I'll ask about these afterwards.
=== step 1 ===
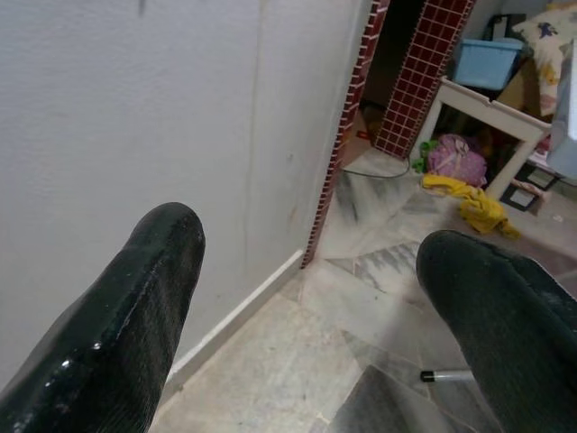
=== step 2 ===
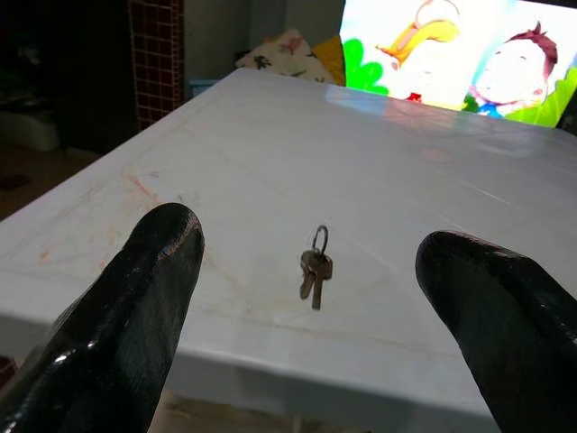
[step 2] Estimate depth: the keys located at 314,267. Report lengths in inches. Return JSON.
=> {"result_in": 11.0}
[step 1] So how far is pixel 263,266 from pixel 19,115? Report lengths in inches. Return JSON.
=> {"result_in": 26.5}
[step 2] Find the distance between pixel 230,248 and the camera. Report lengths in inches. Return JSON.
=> {"result_in": 11.3}
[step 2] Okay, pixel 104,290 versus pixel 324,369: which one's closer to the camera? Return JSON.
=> {"result": "pixel 104,290"}
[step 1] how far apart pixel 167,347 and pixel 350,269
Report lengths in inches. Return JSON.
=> {"result_in": 44.6}
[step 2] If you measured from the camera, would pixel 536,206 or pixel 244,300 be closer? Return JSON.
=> {"result": "pixel 244,300"}
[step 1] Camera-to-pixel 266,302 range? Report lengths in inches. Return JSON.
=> {"result_in": 40.5}
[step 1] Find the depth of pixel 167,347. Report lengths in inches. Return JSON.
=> {"result_in": 3.1}
